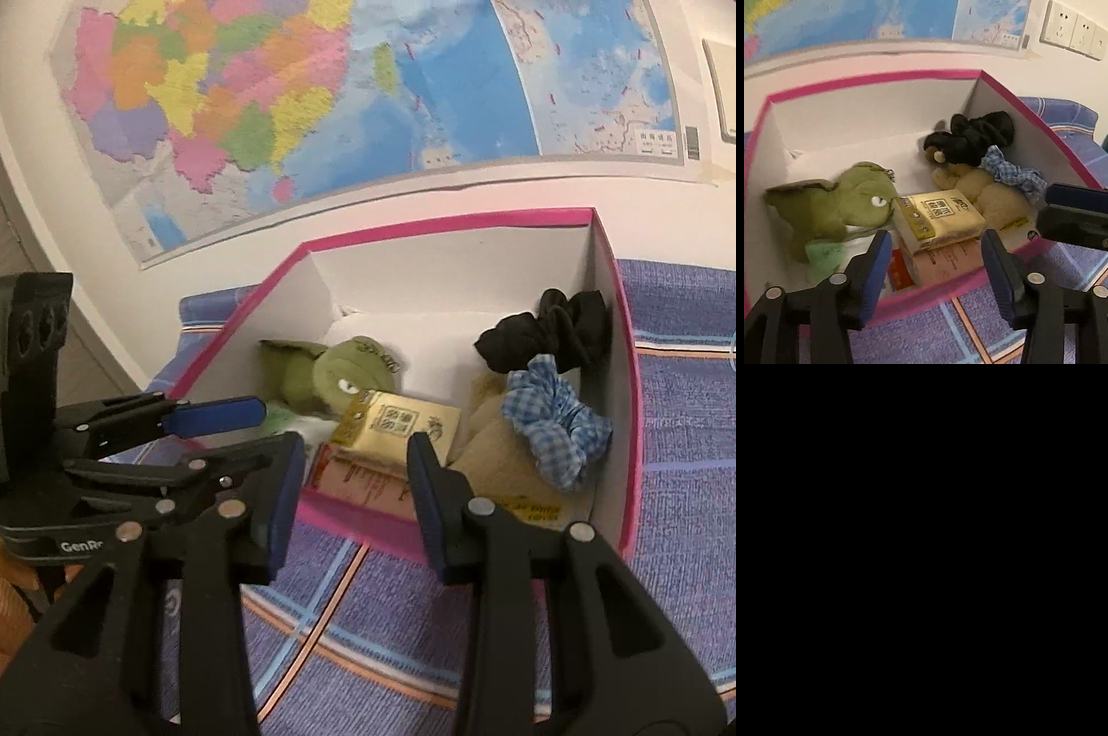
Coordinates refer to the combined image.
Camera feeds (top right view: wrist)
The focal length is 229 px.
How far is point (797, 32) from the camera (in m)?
0.192
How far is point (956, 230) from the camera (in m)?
0.190
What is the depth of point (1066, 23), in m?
0.308
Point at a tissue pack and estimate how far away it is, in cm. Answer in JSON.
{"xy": [939, 217], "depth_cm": 19.3}
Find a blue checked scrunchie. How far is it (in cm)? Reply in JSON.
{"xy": [1014, 176], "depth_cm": 22.2}
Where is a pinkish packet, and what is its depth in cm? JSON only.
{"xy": [948, 262], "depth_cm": 18.6}
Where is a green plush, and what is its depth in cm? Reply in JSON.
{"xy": [831, 204], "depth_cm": 18.2}
